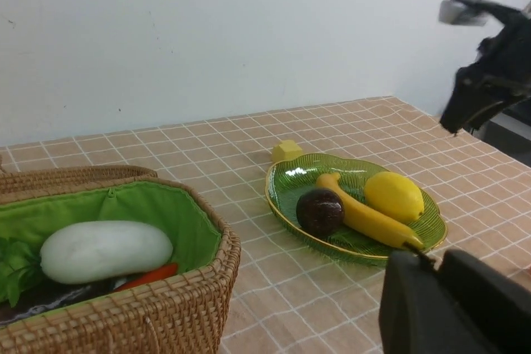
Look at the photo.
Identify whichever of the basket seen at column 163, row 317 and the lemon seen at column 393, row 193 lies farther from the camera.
The farther one is the lemon.
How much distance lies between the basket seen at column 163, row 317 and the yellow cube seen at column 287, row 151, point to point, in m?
Around 0.482 m.
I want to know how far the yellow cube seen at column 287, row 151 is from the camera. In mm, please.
Approximately 813 mm.
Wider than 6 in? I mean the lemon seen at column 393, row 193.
nope
